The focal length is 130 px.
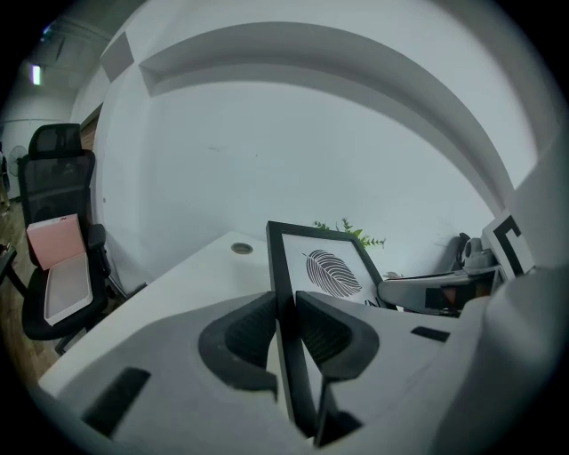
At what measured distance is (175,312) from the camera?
0.506ft

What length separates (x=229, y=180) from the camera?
1.489 ft

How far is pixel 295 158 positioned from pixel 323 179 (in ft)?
0.373

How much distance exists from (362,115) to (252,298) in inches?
23.01

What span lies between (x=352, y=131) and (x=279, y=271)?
49.5 cm

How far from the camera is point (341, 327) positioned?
0.184 feet

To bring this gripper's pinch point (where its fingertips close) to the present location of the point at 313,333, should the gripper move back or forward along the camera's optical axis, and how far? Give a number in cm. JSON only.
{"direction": "back", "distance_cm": 3.3}

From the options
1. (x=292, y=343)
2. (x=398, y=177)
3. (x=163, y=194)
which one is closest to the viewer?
(x=292, y=343)

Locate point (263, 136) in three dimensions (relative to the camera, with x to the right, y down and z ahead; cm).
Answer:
(-7.2, -30.6, 40.3)

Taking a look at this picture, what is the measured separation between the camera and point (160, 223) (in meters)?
0.542

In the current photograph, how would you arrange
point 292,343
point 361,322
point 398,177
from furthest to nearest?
point 398,177 → point 292,343 → point 361,322

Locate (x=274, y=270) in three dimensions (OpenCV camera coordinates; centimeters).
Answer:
(-1.0, 4.2, 12.2)

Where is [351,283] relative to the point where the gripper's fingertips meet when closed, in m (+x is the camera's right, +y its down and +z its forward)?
(0.070, 0.013, 0.031)

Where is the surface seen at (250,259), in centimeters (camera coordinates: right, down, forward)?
(-9.7, 9.2, 36.2)

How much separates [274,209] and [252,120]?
33.0 cm

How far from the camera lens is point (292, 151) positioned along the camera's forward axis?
1.338ft

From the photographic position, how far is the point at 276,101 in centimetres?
36.5

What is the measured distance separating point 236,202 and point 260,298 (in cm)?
43.6

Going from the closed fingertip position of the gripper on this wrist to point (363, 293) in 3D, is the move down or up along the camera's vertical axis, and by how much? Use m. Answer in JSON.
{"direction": "down", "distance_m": 0.027}

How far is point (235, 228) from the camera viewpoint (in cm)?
49.9

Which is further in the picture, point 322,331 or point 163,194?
point 163,194

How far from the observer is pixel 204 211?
494mm

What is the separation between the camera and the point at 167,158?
452mm

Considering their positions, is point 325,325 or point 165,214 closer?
point 325,325

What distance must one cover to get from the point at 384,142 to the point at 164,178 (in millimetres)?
921

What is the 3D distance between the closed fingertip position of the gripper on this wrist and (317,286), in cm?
3.3

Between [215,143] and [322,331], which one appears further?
[215,143]
